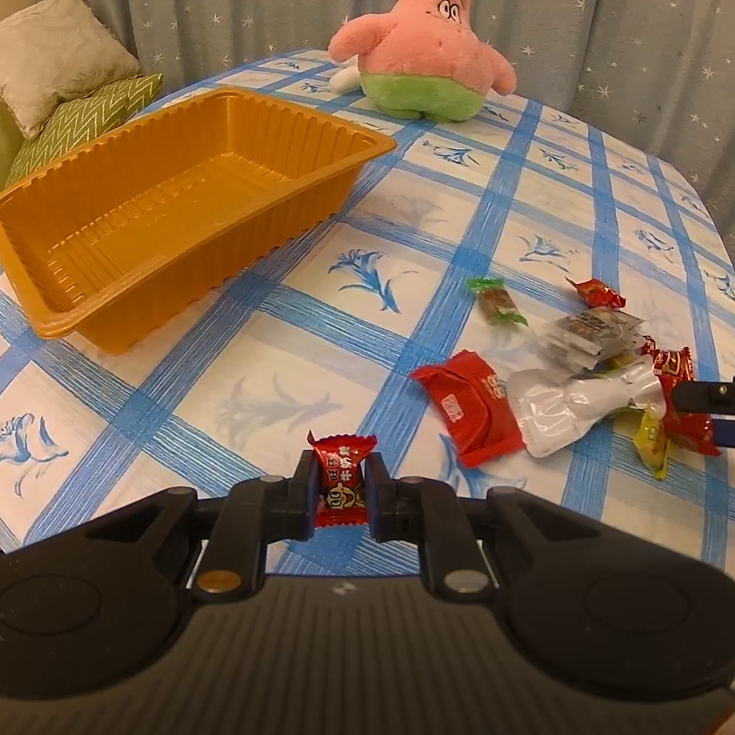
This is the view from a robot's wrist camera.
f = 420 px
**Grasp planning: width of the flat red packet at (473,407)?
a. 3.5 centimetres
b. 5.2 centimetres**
a. 3.5 centimetres

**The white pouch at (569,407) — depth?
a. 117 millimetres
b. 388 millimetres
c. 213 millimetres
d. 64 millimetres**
c. 213 millimetres

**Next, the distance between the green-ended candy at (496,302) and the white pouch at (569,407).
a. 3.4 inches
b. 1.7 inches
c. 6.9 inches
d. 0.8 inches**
a. 3.4 inches

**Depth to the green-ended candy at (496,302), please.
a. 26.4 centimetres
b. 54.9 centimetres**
a. 26.4 centimetres

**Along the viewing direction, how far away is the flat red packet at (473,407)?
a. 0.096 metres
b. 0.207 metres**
b. 0.207 metres

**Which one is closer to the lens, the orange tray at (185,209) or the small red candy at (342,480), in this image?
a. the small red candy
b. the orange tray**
a. the small red candy

